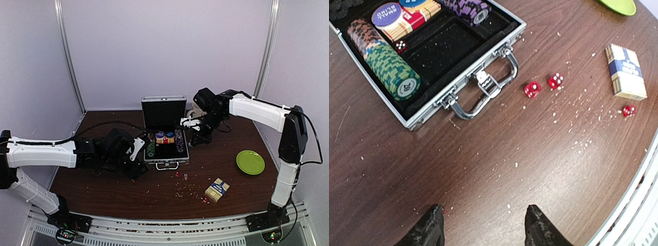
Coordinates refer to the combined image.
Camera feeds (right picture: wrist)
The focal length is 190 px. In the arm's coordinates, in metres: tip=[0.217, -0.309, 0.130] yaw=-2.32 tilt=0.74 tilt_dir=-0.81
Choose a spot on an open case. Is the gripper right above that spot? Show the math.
Open case: pixel (427, 111)
Where the gripper would land: (477, 194)
Gap right in the image ≈ -0.058 m
Gap up in the image ≈ 0.089 m
Image right, in the arm's axes = (cos(yaw), sin(yaw)) = (cos(-2.32), sin(-2.32)) = (-0.681, -0.732)
Image up, in the arm's axes = (-sin(yaw), cos(yaw)) = (0.732, -0.681)
Move = gap right · image right + gap up · image up = -0.058 · (-0.681, -0.732) + 0.089 · (0.732, -0.681) = (0.105, -0.018) m
New position = tip + move = (0.217, -0.309) + (0.105, -0.018) = (0.322, -0.327) m
Length of the move = √(0.105² + (-0.018)²) = 0.107 m
Lined up (within 0.02 m)? 0.107 ≥ 0.02, so no
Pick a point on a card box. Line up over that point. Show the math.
Card box: pixel (625, 71)
Where the gripper would land: (477, 194)
Gap right in the image ≈ 0.234 m
Gap up in the image ≈ 0.168 m
Image right, in the arm's axes = (cos(yaw), sin(yaw)) = (cos(-2.32), sin(-2.32)) = (-0.681, -0.732)
Image up, in the arm's axes = (-sin(yaw), cos(yaw)) = (0.732, -0.681)
Move = gap right · image right + gap up · image up = 0.234 · (-0.681, -0.732) + 0.168 · (0.732, -0.681) = (-0.036, -0.286) m
New position = tip + move = (0.217, -0.309) + (-0.036, -0.286) = (0.181, -0.595) m
Length of the move = √((-0.036)² + (-0.286)²) = 0.288 m
Lined up to begin with (within 0.02 m)? 0.288 ≥ 0.02, so no
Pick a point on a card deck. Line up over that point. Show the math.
Card deck: pixel (410, 21)
Where the gripper would land: (477, 194)
Gap right in the image ≈ -0.102 m
Gap up in the image ≈ 0.223 m
Image right, in the arm's axes = (cos(yaw), sin(yaw)) = (cos(-2.32), sin(-2.32)) = (-0.681, -0.732)
Image up, in the arm's axes = (-sin(yaw), cos(yaw)) = (0.732, -0.681)
Move = gap right · image right + gap up · image up = -0.102 · (-0.681, -0.732) + 0.223 · (0.732, -0.681) = (0.233, -0.077) m
New position = tip + move = (0.217, -0.309) + (0.233, -0.077) = (0.450, -0.386) m
Length of the move = √(0.233² + (-0.077)²) = 0.245 m
Lined up to begin with (within 0.02 m)? 0.245 ≥ 0.02, so no
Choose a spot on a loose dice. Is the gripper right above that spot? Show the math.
Loose dice: pixel (532, 88)
Where the gripper would land: (477, 194)
Gap right in the image ≈ 0.066 m
Gap up in the image ≈ 0.127 m
Image right, in the arm's axes = (cos(yaw), sin(yaw)) = (cos(-2.32), sin(-2.32)) = (-0.681, -0.732)
Image up, in the arm's axes = (-sin(yaw), cos(yaw)) = (0.732, -0.681)
Move = gap right · image right + gap up · image up = 0.066 · (-0.681, -0.732) + 0.127 · (0.732, -0.681) = (0.048, -0.135) m
New position = tip + move = (0.217, -0.309) + (0.048, -0.135) = (0.265, -0.444) m
Length of the move = √(0.048² + (-0.135)²) = 0.143 m
Lined up (within 0.02 m)? 0.143 ≥ 0.02, so no
